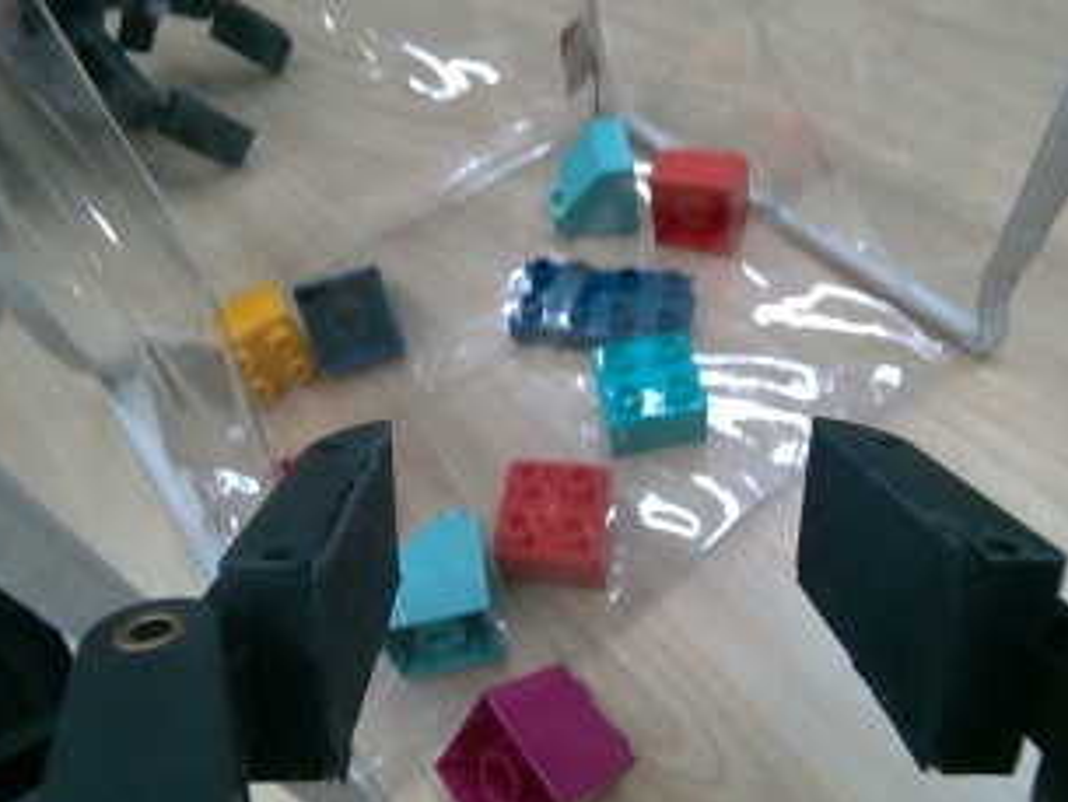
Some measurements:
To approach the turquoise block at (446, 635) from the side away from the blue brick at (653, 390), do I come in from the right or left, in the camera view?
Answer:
Left.
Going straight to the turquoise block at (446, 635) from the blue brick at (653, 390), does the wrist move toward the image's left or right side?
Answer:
Left.
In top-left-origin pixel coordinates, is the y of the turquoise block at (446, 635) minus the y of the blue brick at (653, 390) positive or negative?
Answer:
Positive.
